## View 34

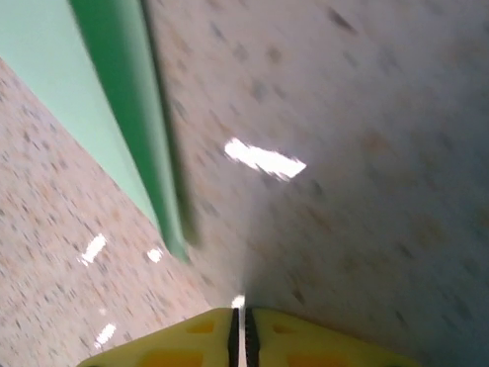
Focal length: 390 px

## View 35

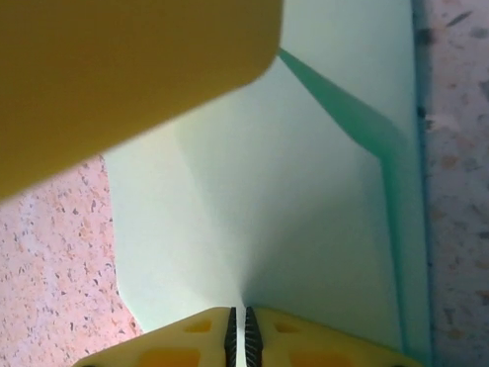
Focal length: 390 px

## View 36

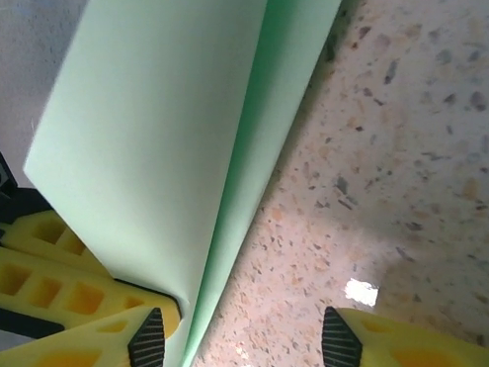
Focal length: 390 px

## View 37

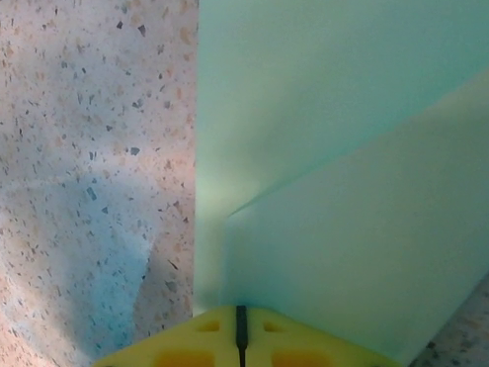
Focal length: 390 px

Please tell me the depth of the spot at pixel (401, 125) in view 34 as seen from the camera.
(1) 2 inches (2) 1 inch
(1) 2 inches

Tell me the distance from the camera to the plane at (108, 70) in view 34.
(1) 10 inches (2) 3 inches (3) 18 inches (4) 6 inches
(2) 3 inches

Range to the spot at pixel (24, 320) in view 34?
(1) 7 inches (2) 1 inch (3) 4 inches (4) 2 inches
(1) 7 inches

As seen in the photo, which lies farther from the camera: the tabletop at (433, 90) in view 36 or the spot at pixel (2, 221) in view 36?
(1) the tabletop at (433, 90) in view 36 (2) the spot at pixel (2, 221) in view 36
(2) the spot at pixel (2, 221) in view 36

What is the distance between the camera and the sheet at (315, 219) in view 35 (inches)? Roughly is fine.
3 inches

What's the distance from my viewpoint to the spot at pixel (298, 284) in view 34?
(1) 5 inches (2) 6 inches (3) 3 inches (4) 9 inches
(3) 3 inches

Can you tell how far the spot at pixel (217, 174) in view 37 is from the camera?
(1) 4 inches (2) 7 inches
(1) 4 inches

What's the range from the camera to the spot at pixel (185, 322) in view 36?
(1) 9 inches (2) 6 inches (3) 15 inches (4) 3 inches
(2) 6 inches

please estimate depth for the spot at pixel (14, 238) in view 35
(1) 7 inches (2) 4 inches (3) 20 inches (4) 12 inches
(1) 7 inches

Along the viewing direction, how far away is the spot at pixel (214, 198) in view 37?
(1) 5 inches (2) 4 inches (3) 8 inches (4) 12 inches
(2) 4 inches

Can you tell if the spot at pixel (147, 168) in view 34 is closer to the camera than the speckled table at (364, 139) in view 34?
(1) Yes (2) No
(2) No

